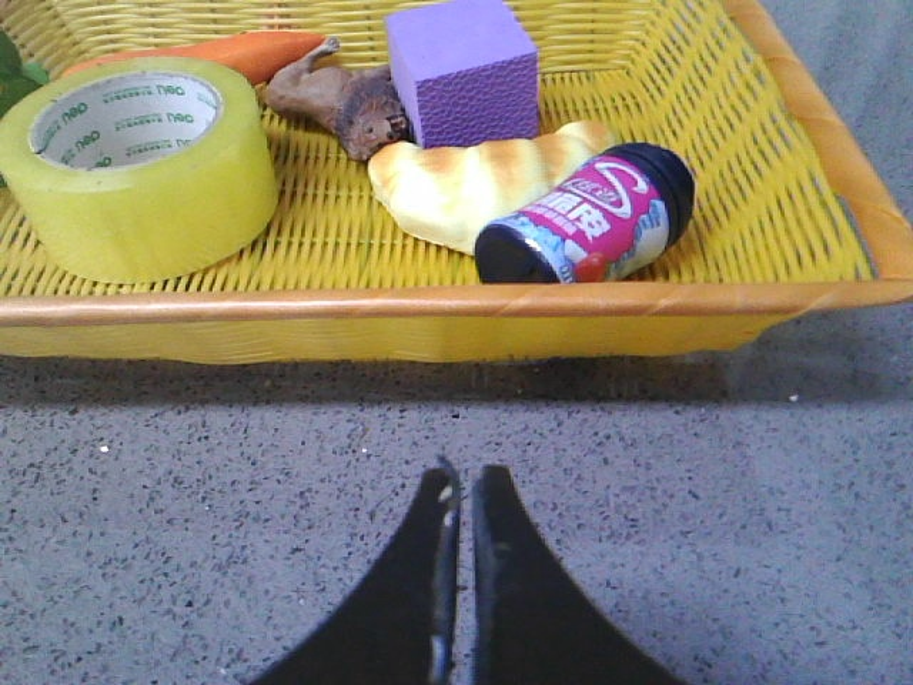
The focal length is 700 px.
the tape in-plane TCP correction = Left: 129 millimetres, then up: 30 millimetres
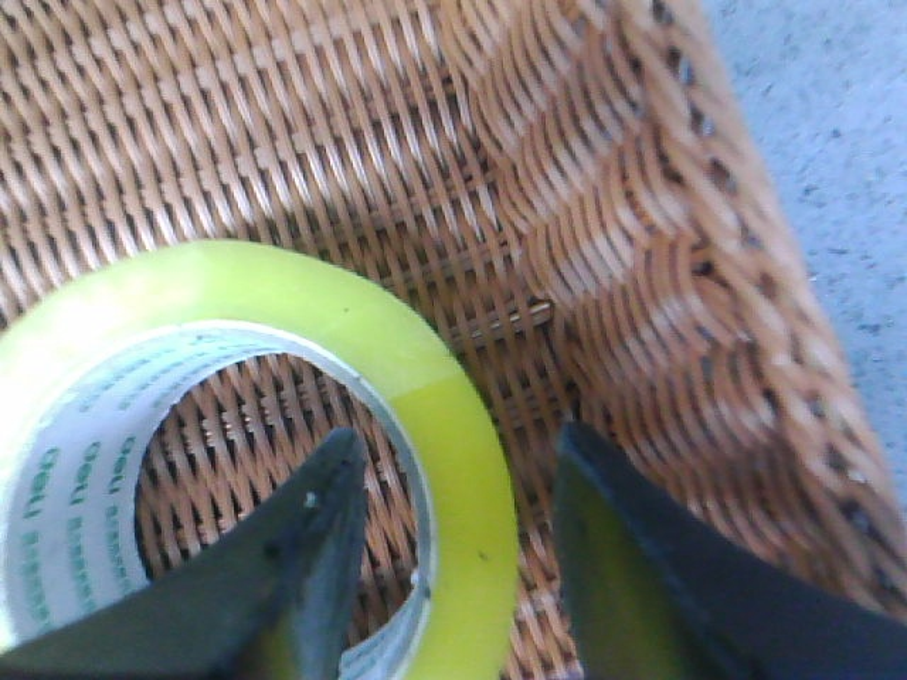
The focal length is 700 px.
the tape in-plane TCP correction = Left: 61 millimetres, then up: 21 millimetres
